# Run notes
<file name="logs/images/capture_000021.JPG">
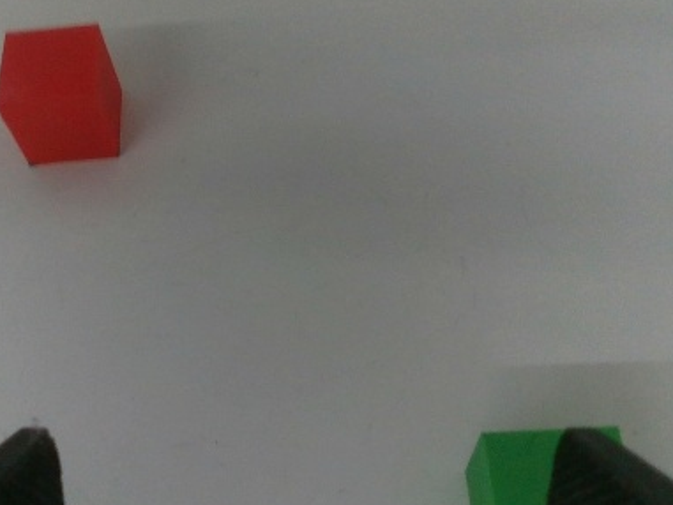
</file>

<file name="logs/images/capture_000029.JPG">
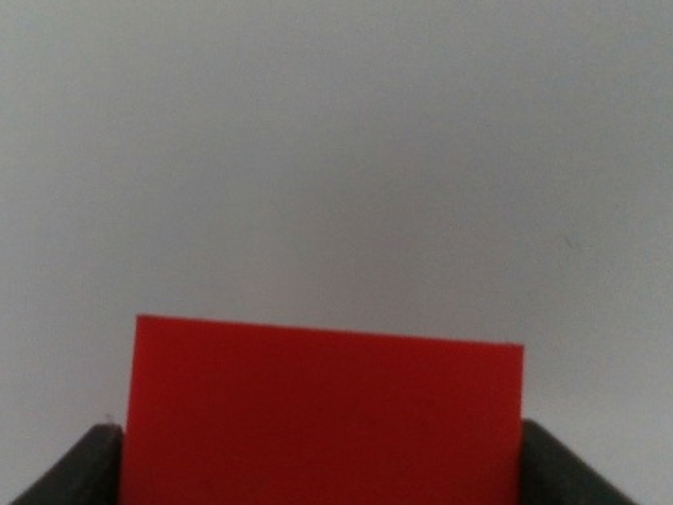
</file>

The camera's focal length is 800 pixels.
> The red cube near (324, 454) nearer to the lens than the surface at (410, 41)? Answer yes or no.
Yes.
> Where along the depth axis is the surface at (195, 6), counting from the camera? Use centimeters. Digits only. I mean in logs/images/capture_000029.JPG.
19.1
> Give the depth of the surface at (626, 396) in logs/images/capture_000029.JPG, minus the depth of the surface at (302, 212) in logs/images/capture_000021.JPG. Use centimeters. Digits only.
-22.4
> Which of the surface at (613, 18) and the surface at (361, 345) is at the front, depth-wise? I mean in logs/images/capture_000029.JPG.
surface at (361, 345)
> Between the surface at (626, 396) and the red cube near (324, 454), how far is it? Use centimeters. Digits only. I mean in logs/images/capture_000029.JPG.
11.2
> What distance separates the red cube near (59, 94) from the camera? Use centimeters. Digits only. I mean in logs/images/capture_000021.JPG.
39.4
